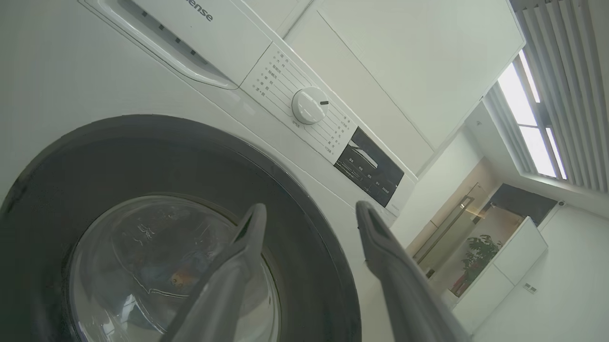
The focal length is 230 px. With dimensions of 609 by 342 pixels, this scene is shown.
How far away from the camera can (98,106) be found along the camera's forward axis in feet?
0.873

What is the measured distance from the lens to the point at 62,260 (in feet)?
0.944

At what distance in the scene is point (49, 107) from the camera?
251 millimetres
